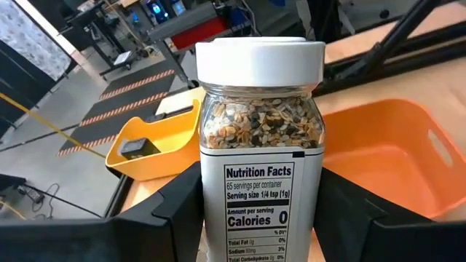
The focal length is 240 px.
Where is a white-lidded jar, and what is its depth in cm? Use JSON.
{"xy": [259, 72], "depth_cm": 6.5}
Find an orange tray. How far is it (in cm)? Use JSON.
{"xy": [392, 152], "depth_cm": 31.9}
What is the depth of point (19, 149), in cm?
346.9
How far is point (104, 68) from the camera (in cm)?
410.7
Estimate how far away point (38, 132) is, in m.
3.604
